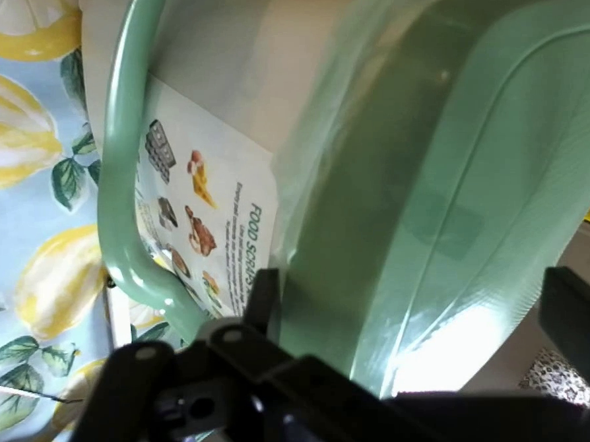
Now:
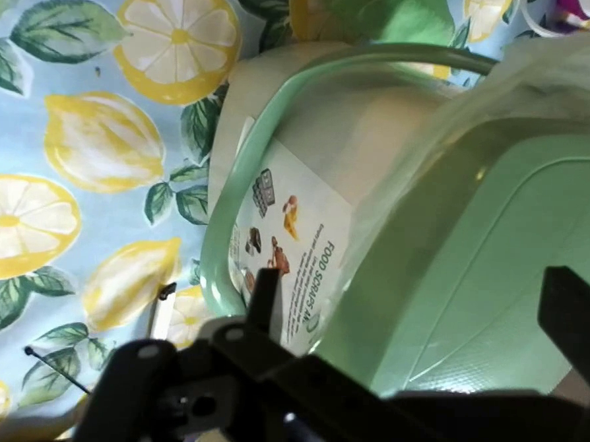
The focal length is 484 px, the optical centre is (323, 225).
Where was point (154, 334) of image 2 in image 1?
[115, 322]
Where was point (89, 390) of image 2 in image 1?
[62, 398]
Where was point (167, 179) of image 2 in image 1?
[70, 154]
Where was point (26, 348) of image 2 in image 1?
out of view
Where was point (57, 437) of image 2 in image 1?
out of view
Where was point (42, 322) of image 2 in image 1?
out of view
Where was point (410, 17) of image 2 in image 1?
out of view
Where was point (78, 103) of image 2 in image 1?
out of view
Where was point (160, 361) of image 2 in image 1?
on the gripper
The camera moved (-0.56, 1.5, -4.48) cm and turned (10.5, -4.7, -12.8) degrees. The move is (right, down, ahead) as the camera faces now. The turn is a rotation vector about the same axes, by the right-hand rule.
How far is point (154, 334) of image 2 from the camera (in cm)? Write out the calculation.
Same point in image 1: (115, 322)
Lens distortion: small
With the camera's turn undone = (115, 322) rotated by (-10.5, 4.7, 12.8) degrees = (126, 367)
Shift in y = 367 − 334 = 33 px
Pixels from centre = 367 − 225 = 142 px
Depth = (focal length × move down − pixels from centre × move ahead) ÷ shift = (484 × 1.5 − 142 × (-4.48)) ÷ 33 = (726 − (-636.16)) ÷ 33 = 1362.16 ÷ 33 = 41.3 cm
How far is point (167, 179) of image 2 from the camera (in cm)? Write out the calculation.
Same point in image 1: (70, 154)
Lens distortion: small
With the camera's turn undone = (70, 154) rotated by (-10.5, 4.7, 12.8) degrees = (134, 197)
Shift in x = 134 − 167 = -33 px
Pixels from centre = 134 − 323 = -189 px
Depth = (focal length × move right − pixels from centre × move ahead) ÷ shift = (484 × (-0.56) − (-189) × (-4.48)) ÷ (-33) = (-271.04 − 846.72) ÷ (-33) = -1117.76 ÷ (-33) = 33.9 cm
